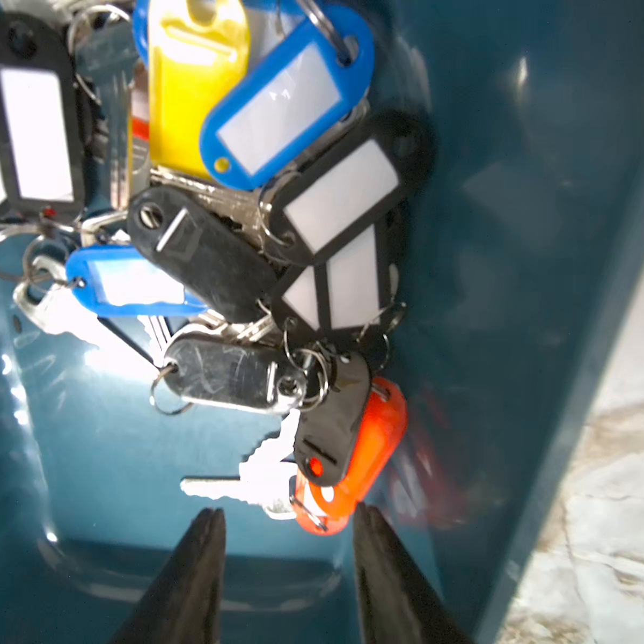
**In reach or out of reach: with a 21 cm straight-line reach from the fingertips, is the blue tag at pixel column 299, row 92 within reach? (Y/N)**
Y.

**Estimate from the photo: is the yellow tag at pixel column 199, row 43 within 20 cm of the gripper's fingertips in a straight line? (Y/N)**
Y.

